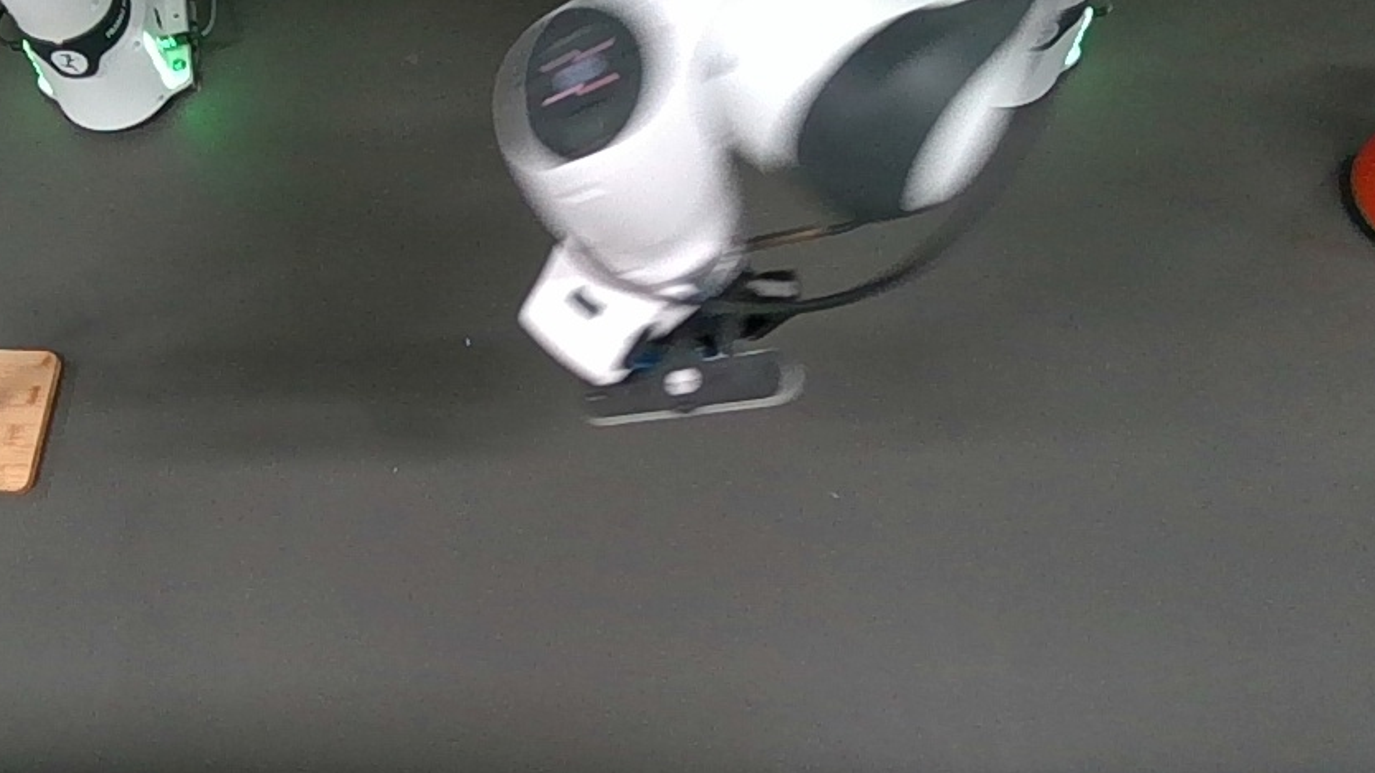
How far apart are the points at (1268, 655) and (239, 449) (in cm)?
101.5
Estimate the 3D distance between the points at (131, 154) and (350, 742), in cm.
73.0
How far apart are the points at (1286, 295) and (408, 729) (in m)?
1.010
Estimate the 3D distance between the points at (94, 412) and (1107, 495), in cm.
103.9
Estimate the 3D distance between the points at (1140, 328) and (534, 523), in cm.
66.5
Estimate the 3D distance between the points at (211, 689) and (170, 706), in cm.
4.1
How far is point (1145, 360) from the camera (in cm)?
111.0
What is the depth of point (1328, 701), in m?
0.984
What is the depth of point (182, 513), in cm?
110.0
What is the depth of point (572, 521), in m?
1.078
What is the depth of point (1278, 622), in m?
1.011
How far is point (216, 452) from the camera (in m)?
1.121
